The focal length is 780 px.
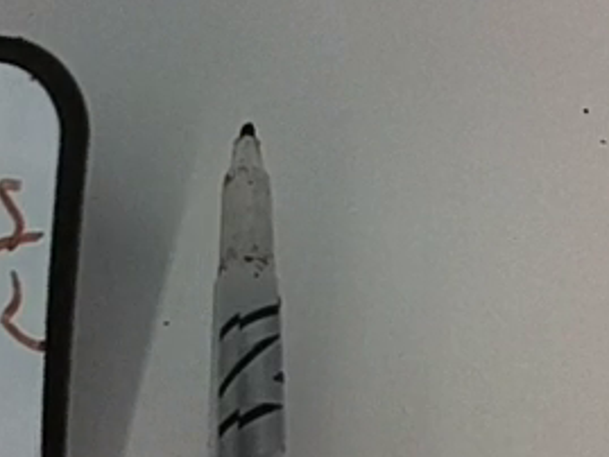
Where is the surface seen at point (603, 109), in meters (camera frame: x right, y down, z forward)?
(0.169, -0.066, 0.417)

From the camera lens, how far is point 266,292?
0.363 feet

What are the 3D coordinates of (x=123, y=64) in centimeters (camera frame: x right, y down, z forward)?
(-9.7, -8.8, 40.4)

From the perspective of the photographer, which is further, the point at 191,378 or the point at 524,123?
the point at 524,123

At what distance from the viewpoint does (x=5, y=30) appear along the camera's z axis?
0.41 metres

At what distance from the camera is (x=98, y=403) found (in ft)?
1.00

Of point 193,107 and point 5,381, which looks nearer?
point 5,381

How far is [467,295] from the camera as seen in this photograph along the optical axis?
1.136 ft

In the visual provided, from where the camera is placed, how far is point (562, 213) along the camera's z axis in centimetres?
37.5

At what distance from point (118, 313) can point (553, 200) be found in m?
0.22

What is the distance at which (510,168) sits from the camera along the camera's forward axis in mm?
387

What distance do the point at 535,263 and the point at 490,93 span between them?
10.7 cm

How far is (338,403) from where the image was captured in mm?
314

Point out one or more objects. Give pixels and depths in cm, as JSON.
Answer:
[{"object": "whiteboard marker", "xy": [247, 351], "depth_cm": 10.4}]

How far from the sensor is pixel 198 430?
0.991 ft

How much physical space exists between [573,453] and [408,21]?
0.845 feet

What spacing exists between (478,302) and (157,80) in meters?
0.20
